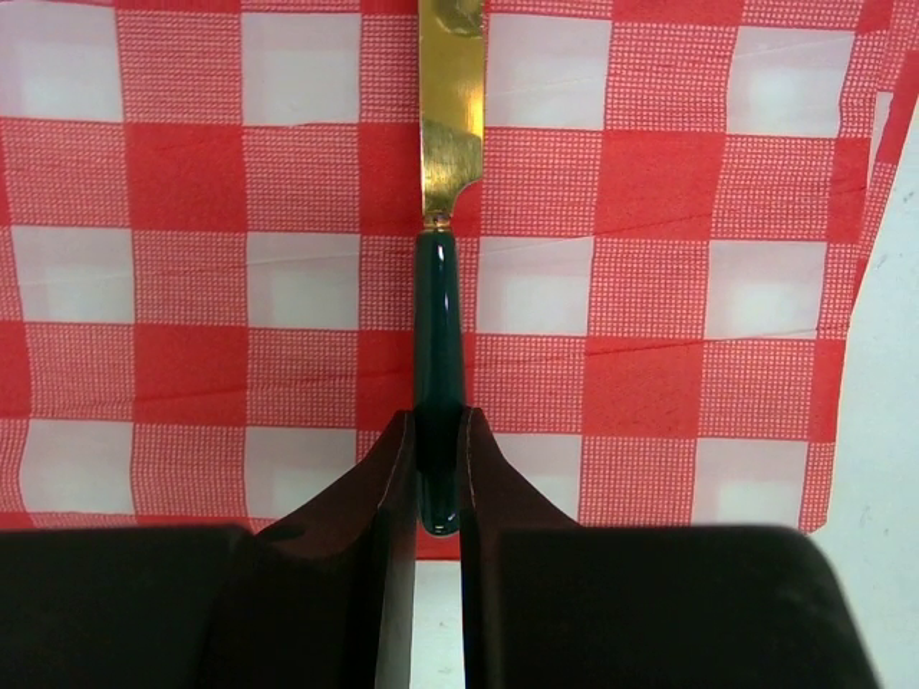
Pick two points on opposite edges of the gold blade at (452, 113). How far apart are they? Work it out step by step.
True size ≈ 1.4 cm
Edge pixels: (421, 113), (483, 113)
Size in pixels = 483 - 421 = 62 px
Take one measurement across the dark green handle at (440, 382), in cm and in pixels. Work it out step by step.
True size ≈ 1.2 cm
Edge pixels: (416, 383), (465, 382)
Size in pixels = √((465 - 416)² + (383 - 382)²) = 49 px
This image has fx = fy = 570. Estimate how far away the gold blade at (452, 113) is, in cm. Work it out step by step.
Depth = focal length · true size / size in pixels = 570 · 1.4 / 62 = 12.9 cm
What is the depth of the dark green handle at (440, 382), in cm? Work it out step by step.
Depth = focal length · true size / size in pixels = 570 · 1.2 / 49 = 14.0 cm
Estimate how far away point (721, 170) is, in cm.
15.2
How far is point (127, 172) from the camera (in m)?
0.15
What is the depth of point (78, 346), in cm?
15.7
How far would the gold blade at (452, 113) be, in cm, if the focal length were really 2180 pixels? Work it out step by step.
Depth = focal length · true size / size in pixels = 2180 · 1.4 / 62 = 49.2 cm
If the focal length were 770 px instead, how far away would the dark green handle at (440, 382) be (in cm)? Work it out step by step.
Depth = focal length · true size / size in pixels = 770 · 1.2 / 49 = 18.9 cm
